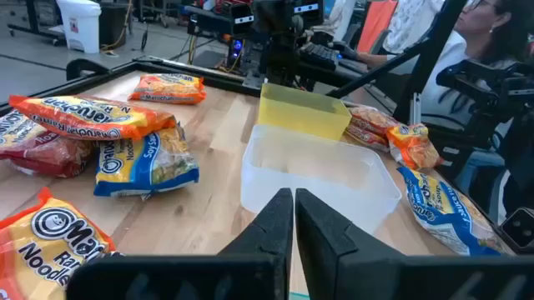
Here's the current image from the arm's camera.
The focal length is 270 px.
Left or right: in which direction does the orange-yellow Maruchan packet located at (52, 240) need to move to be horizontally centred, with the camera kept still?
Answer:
right
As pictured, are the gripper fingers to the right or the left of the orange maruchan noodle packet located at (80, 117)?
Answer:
right
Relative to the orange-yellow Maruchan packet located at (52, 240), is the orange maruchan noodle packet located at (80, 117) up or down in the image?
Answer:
up
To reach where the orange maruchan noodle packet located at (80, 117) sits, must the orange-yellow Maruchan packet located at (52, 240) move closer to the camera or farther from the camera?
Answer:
farther
